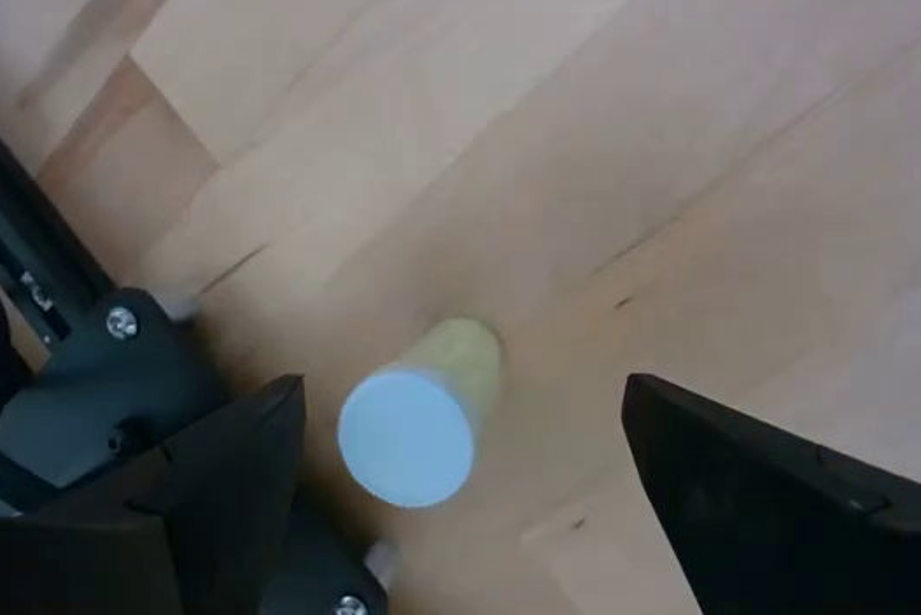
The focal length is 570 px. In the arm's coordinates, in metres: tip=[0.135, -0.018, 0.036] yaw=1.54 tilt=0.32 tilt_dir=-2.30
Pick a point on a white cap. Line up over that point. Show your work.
White cap: at (405, 433)
Where the gripper would land: (460, 404)
Offset right in the picture ~ -0.009 m
Offset up in the picture ~ -0.004 m
Picture right, in the arm's axes = (cos(yaw), sin(yaw)) = (cos(1.54), sin(1.54)) = (0.031, 1.000)
Picture up, in the arm's axes = (-sin(yaw), cos(yaw)) = (-1.000, 0.031)
Move = offset right * picture right + offset up * picture up = -0.009 * (0.031, 1.000) + (-0.004) * (-1.000, 0.031) = (0.004, -0.009) m
Goal = tip + move = (0.135, -0.018) + (0.004, -0.009) = (0.139, -0.027) m
Length of the move = sqrt(0.004**2 + (-0.009)**2) = 0.010 m
Lined up before moving (within 0.02 m)? 0.010 < 0.02, so yes
